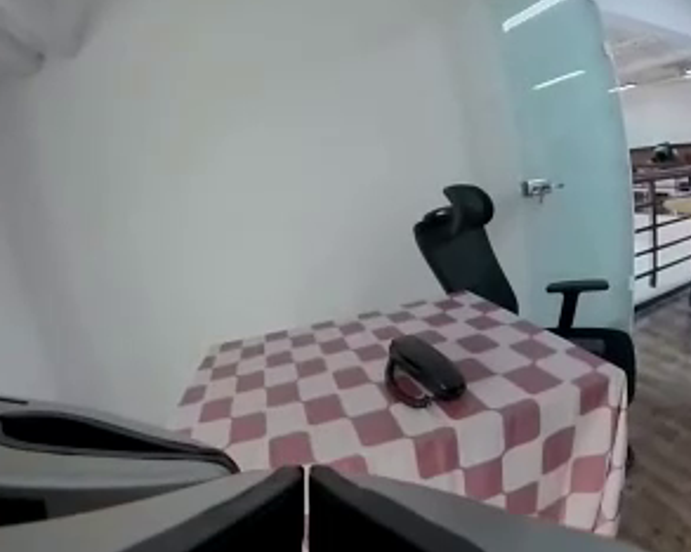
How far does the black office chair at (482, 251) sit from the spot at pixel (279, 319)?
A: 0.57 m B: 0.36 m C: 0.90 m
Answer: C
how far away is the telephone at (425, 369) from the camera in this shot
A: 0.40 m B: 0.58 m
Answer: B
Where along the depth axis is the cloth at (503, 421), counting from the camera?
A: 0.49 m B: 0.30 m C: 0.11 m D: 0.18 m
Answer: A
Is the spot at pixel (173, 461) or is the spot at pixel (588, 60) the farther one from the camera?
A: the spot at pixel (173, 461) B: the spot at pixel (588, 60)
Answer: B
what is distance of the black office chair at (482, 251) to the camera
A: 0.14 m B: 0.30 m C: 0.65 m D: 1.39 m
Answer: D
distance camera the spot at pixel (55, 284)
A: 1.30 m B: 0.66 m C: 2.55 m
Answer: A
Give the depth of the spot at pixel (93, 267) relative to the camera.
A: 2.07 m B: 1.33 m
Answer: B
